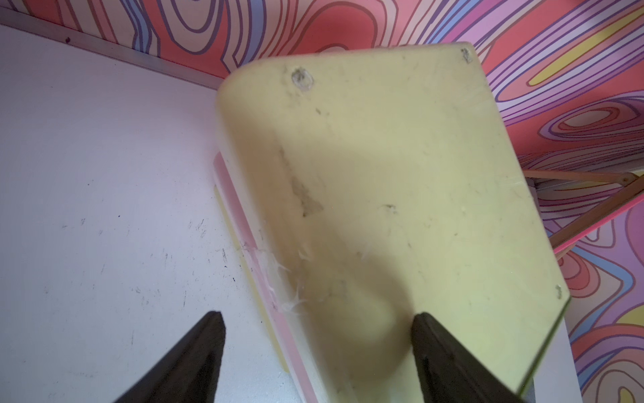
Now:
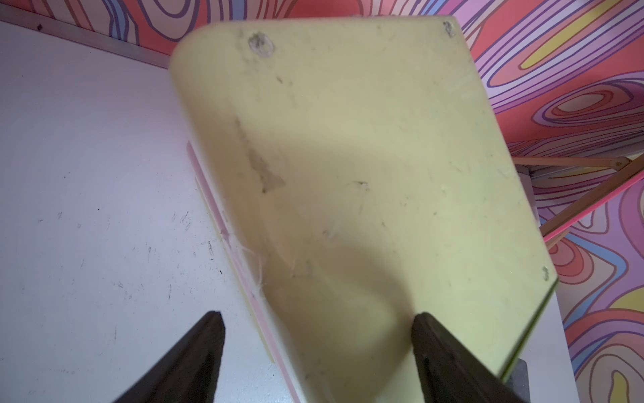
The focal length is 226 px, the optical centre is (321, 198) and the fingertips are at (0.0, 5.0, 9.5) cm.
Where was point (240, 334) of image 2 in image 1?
[251, 341]
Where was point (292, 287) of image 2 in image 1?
[328, 306]
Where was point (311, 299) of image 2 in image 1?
[348, 317]
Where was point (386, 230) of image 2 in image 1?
[412, 251]
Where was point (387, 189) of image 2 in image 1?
[413, 211]
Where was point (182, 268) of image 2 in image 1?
[197, 274]
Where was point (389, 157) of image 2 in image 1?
[414, 180]
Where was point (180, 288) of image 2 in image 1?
[195, 294]
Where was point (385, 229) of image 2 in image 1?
[411, 250]
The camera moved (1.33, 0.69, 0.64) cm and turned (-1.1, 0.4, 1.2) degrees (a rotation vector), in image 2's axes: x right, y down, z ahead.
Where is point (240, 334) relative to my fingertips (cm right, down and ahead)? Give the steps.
In image 1: (251, 341)
Lens distortion: small
Corrected for the turn = (251, 341) rotated by (1.1, -0.4, -1.2) degrees = (253, 337)
Shift in x = 253 - 240 = 13 px
Pixels from centre = 253 - 321 = -68 px
Depth = (focal length * move right - pixels from centre * move ahead) / shift = (226 * 1.33 - (-68) * 0.64) / 13 = (300.58 - (-43.52)) / 13 = 344.1 / 13 = 26.5 cm
Right of the camera: about -9.5 cm
Down from the camera: about 14.9 cm
From the fingertips = (right, down, depth) - fingertips = (-9.5, 14.9, 26.5) - (0.0, 5.0, 9.5) = (-9.5, 9.9, 17.0) cm
If I closed now, would that point be between the fingertips? no
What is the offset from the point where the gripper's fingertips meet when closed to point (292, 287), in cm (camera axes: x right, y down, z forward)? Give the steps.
In image 1: (328, 306)
Lens distortion: small
Corrected for the turn = (328, 306) rotated by (1.1, -0.4, -1.2) degrees = (329, 301)
Shift in x = 329 - 292 = 37 px
Pixels from centre = 329 - 321 = 8 px
Depth = (focal length * move right - pixels from centre * move ahead) / shift = (226 * 1.33 - 8 * 0.64) / 37 = (300.58 - 5.12) / 37 = 295.46 / 37 = 8.0 cm
Right of the camera: about -1.0 cm
Down from the camera: about 2.9 cm
From the fingertips = (right, down, depth) - fingertips = (-1.0, 2.9, 8.0) - (0.0, 5.0, 9.5) = (-1.0, -2.1, -1.5) cm
If I closed now, would that point be between the fingertips? no
